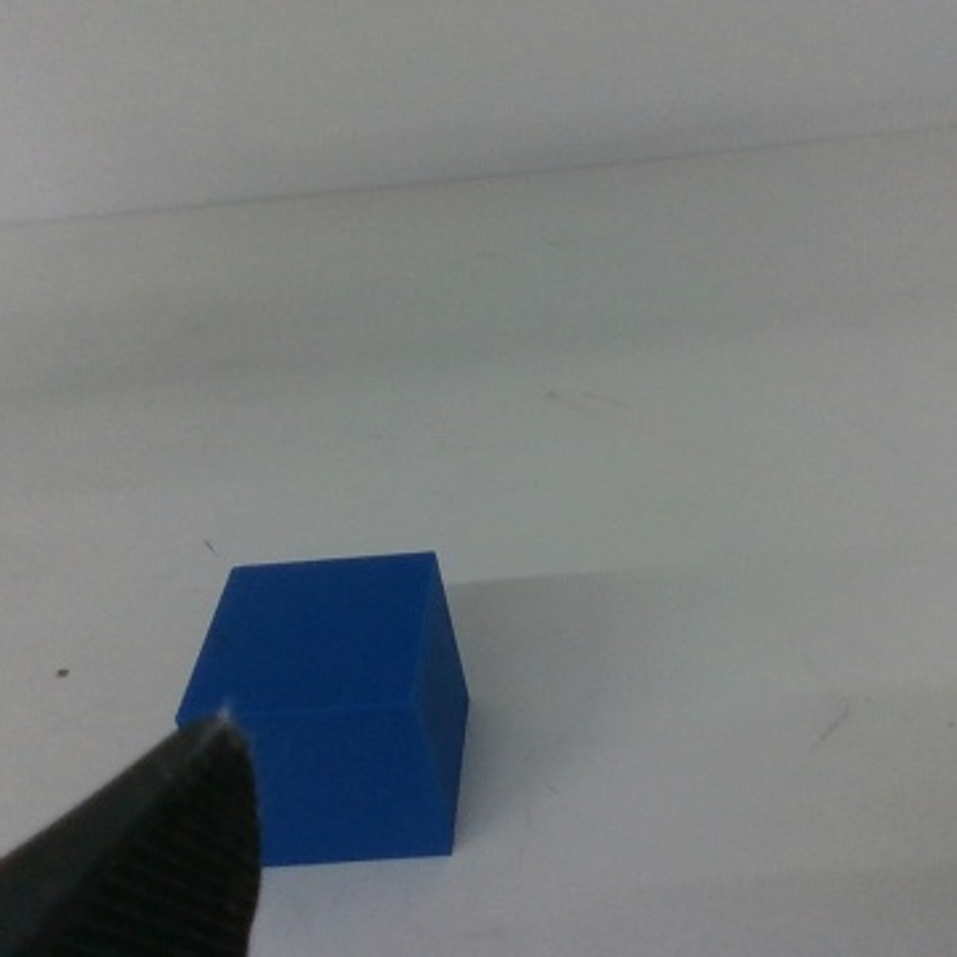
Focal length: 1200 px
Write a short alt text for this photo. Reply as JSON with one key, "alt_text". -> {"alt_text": "A blue block on a pale, lightly marked surface, with a dark gripper finger at the lower left."}
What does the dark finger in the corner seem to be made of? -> Black plastic or rubber
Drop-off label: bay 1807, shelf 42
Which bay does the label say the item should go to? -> The label says it should go to bay 1807.
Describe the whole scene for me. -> A plain blue block sits on a whitish surface that has a few small scuffs and specks. A dark, ridged gripper finger reaches in from the lower left corner and covers part of the block. The rest of the surface is empty, and a pale wall or panel rises behind it.
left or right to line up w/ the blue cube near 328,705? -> left
